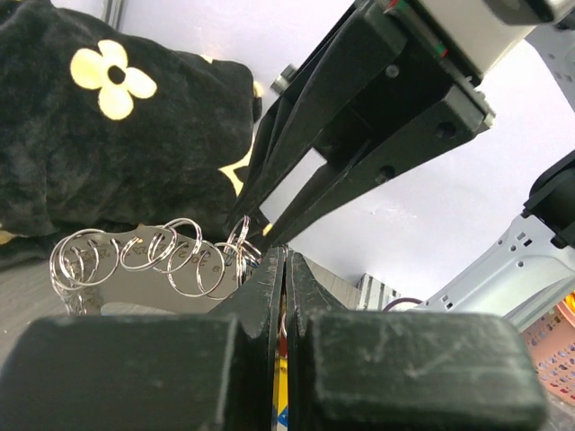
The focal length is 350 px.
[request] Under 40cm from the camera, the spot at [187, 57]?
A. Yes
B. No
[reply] B. No
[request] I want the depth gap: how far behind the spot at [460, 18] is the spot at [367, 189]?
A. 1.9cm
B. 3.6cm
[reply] B. 3.6cm
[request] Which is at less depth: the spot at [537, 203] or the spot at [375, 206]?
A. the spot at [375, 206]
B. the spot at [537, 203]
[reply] B. the spot at [537, 203]
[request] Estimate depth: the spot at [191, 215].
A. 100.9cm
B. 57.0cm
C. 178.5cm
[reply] B. 57.0cm
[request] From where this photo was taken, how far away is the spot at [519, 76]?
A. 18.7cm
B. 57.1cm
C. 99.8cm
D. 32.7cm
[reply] B. 57.1cm
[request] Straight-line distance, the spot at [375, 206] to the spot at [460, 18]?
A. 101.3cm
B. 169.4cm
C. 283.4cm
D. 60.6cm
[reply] D. 60.6cm
